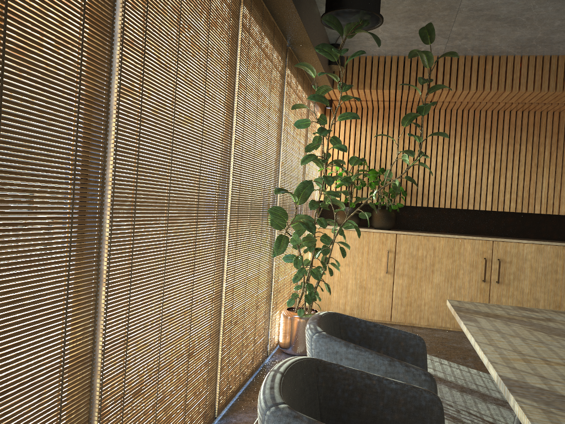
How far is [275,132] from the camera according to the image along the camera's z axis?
4.47m

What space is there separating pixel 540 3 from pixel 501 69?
4.97 ft

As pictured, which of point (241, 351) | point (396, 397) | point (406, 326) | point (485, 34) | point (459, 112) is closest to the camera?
point (396, 397)

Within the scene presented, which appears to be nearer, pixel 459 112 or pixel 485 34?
pixel 485 34

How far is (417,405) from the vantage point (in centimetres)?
188

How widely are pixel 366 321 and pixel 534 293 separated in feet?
14.8

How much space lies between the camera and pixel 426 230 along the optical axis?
24.2 feet

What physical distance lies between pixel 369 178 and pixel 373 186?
378 millimetres

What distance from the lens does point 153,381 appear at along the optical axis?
237 centimetres

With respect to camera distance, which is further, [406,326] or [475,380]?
[406,326]

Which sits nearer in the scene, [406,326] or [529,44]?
[529,44]

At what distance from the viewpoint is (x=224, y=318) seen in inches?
134

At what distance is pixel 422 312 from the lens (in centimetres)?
660

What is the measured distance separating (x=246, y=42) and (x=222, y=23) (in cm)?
51

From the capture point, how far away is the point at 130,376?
7.04 feet

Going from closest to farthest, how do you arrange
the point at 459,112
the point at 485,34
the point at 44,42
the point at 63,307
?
1. the point at 44,42
2. the point at 63,307
3. the point at 485,34
4. the point at 459,112

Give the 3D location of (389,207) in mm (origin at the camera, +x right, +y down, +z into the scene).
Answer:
(1633, -63, 7484)

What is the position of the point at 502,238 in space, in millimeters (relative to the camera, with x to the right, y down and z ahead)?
(2889, 351, 6414)

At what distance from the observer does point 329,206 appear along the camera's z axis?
768 cm

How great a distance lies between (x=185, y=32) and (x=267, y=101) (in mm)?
1707

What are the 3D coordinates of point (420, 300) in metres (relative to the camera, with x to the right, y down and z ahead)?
(1.86, 1.19, 6.61)

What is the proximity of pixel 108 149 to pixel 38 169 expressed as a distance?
1.39 ft

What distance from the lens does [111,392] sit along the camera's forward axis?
200cm
